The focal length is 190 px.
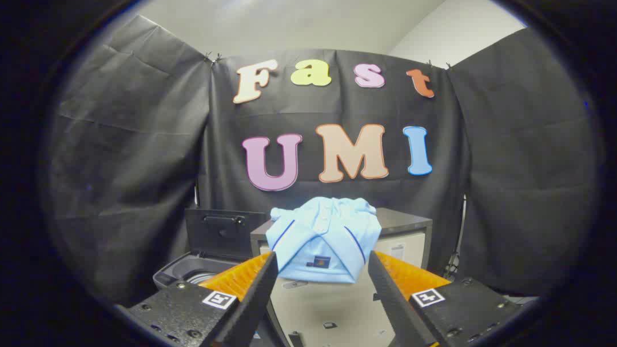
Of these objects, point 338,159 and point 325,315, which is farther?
point 338,159

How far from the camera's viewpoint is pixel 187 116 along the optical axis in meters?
0.76

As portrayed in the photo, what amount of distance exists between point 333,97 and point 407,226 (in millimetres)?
779

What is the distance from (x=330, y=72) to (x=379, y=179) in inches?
27.41

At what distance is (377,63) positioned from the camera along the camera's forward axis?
34.29 inches

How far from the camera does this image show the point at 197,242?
593mm

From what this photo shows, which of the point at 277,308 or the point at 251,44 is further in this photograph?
the point at 251,44

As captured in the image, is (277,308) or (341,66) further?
(341,66)

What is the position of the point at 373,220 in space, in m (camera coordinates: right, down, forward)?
(0.116, 0.099, 0.316)

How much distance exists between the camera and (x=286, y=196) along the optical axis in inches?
33.83

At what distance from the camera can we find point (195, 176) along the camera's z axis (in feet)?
2.69

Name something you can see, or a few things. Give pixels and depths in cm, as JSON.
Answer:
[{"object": "washer", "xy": [185, 275], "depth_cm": 42.4}, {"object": "cabinet", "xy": [402, 226], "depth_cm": 30.3}]

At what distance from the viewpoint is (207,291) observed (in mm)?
68

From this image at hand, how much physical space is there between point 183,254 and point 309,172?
75.3 cm

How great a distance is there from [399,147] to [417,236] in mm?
624

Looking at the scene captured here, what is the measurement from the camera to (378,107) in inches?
32.82

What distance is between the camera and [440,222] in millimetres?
782

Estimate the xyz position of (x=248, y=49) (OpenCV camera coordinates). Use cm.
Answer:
(-45.1, -99.3, 98.3)
